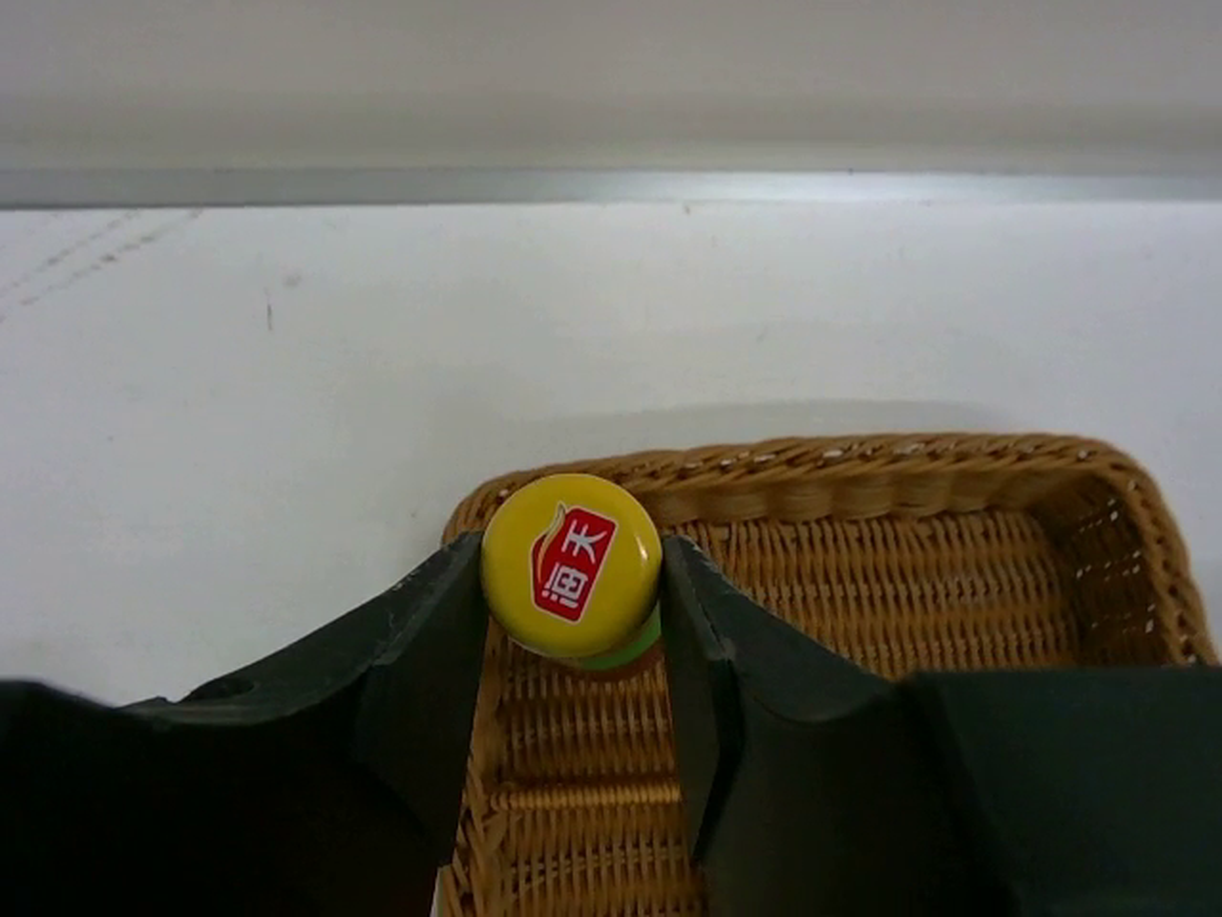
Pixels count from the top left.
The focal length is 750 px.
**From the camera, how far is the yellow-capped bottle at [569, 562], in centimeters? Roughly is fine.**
13 centimeters

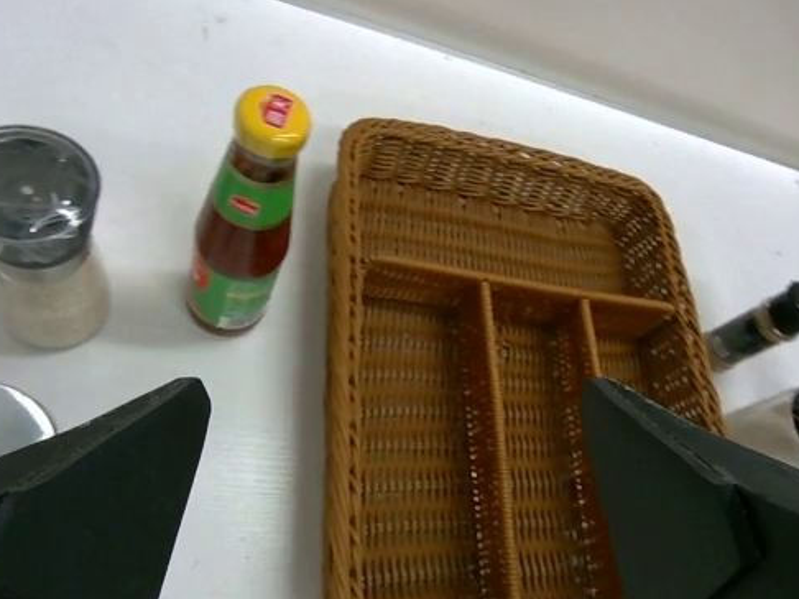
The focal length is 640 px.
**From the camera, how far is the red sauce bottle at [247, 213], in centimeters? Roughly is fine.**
31 centimeters

